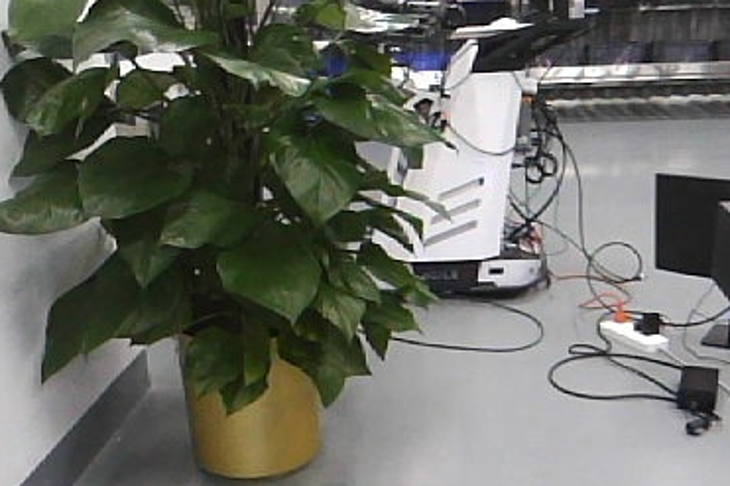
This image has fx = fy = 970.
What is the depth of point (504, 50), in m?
2.918
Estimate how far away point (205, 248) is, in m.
1.864
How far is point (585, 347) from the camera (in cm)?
278.8
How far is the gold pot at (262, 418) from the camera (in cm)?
207.2
